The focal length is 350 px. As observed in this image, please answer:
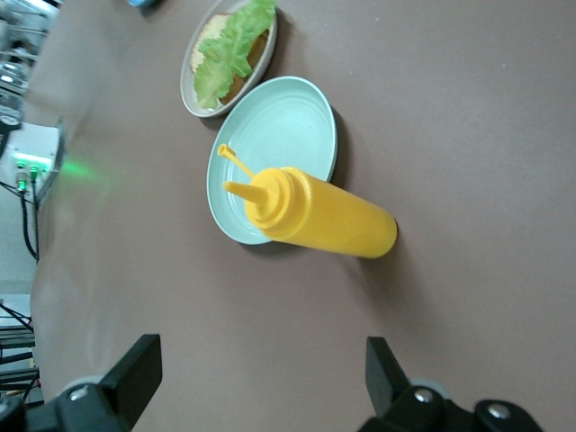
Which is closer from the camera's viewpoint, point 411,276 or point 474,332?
point 474,332

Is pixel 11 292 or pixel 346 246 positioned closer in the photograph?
pixel 346 246

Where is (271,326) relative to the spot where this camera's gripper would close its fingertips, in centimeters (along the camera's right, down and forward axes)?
(-1.0, 5.8, 21.4)

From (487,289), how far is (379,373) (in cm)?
17.3

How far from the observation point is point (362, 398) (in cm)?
29.8

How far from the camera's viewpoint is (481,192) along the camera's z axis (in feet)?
0.89

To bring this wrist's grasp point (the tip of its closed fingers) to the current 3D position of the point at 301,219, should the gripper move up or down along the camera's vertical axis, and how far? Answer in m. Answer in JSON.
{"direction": "up", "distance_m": 0.059}

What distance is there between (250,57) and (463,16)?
25.7cm

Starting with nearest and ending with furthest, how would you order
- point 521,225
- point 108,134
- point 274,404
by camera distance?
point 521,225, point 274,404, point 108,134

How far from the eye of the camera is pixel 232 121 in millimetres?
457

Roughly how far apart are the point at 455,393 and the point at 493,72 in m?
0.25

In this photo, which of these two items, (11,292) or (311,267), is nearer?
(311,267)

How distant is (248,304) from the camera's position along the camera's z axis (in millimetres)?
405

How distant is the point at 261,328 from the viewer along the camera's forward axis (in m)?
0.39

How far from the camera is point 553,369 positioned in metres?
0.22

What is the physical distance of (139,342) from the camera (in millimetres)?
138

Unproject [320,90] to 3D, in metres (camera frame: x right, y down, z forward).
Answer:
(0.035, -0.146, 0.398)

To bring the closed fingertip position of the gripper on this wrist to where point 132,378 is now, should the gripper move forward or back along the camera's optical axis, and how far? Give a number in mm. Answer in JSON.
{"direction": "back", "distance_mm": 42}

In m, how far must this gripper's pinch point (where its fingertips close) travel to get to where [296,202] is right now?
0.08

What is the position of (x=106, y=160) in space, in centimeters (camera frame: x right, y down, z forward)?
(-39.6, -12.3, 74.7)

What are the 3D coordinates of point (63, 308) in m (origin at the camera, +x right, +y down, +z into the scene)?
(-0.490, 0.196, 0.745)

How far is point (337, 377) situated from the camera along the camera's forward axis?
0.32 meters

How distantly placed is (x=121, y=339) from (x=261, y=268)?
33.0cm

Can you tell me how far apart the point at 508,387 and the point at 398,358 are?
79 millimetres

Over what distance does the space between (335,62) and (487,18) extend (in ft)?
0.50

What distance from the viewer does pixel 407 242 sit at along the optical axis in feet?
0.99

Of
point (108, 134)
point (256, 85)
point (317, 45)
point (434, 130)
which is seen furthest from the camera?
point (108, 134)
